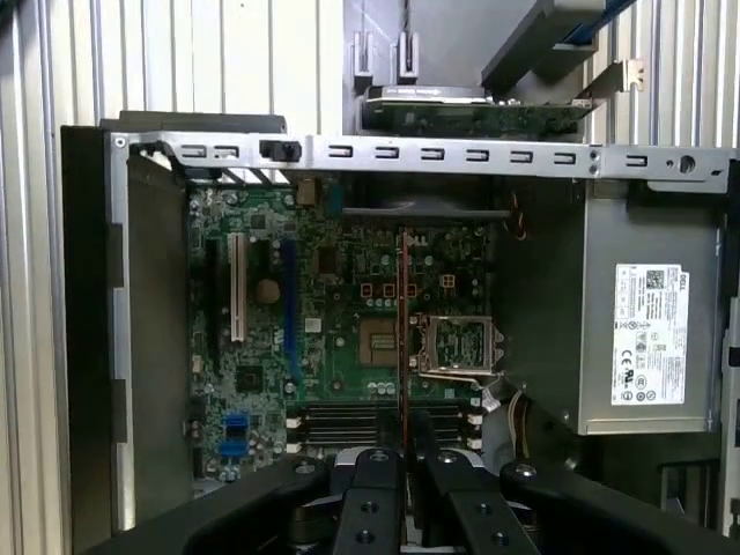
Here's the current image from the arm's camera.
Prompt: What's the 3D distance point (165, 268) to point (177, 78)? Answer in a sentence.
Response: The segment joining point (165, 268) and point (177, 78) has a length of 6.5 in.

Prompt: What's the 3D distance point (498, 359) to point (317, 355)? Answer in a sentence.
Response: The segment joining point (498, 359) and point (317, 355) has a length of 5.8 in.

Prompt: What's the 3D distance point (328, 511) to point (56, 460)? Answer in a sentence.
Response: The segment joining point (328, 511) and point (56, 460) has a length of 15.4 in.

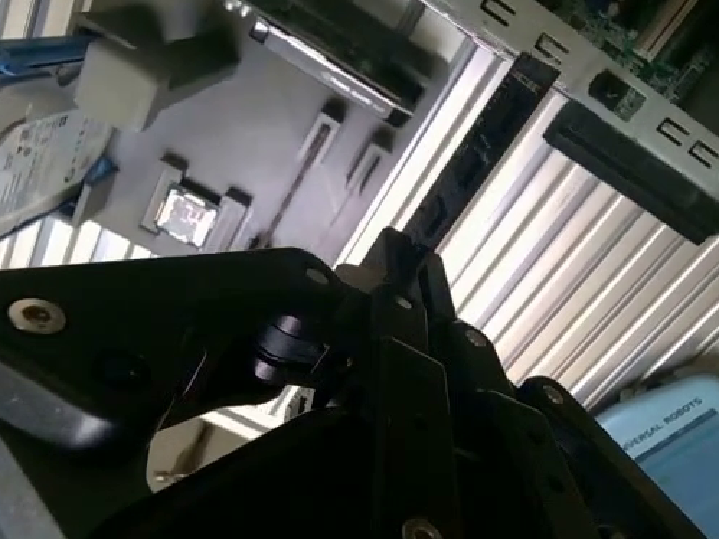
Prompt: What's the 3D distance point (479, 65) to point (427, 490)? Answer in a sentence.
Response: The segment joining point (479, 65) and point (427, 490) has a length of 12.9 in.

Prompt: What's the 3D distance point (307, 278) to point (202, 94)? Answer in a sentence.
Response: The segment joining point (307, 278) and point (202, 94) has a length of 11.4 in.

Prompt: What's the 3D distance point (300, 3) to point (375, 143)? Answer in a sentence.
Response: The segment joining point (300, 3) and point (375, 143) has a length of 3.5 in.

